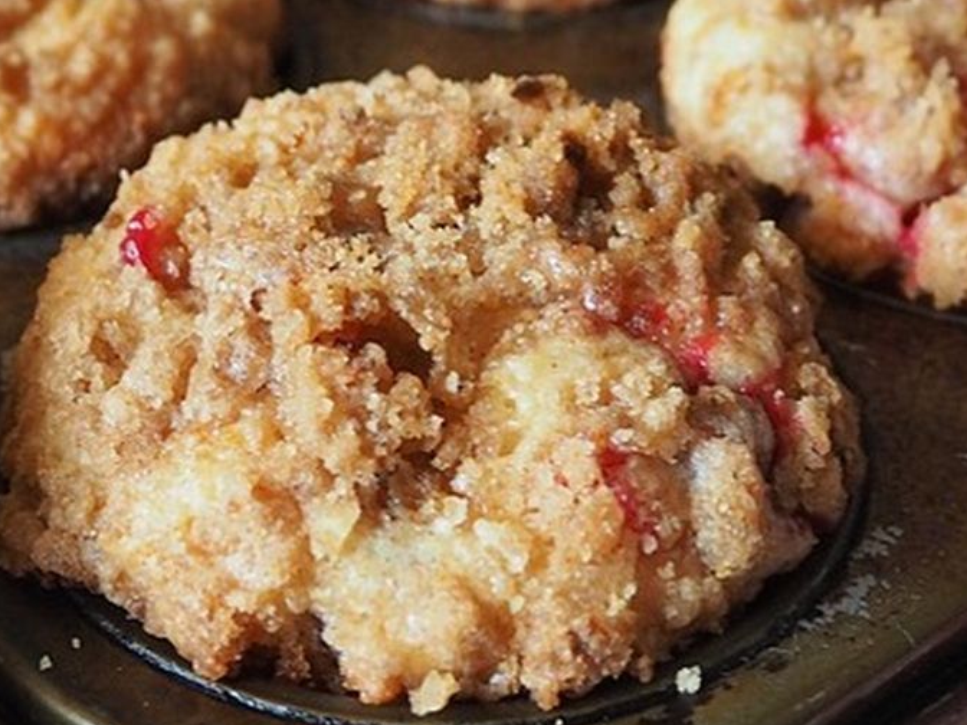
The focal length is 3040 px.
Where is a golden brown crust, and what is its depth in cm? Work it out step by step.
Position in the image: (423, 394)
Opposite edges: (9, 402), (838, 389)
Apparent size = sqrt((838 - 9)**2 + (402 - 389)**2) = 829 px
Physical size ~ 7.5 cm
Depth = focal length * physical size / apparent size = 3040 * 7.5 / 829 = 27.5 cm
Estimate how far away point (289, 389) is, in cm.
27.0
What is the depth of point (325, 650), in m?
0.269
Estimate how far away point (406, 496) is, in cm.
26.9
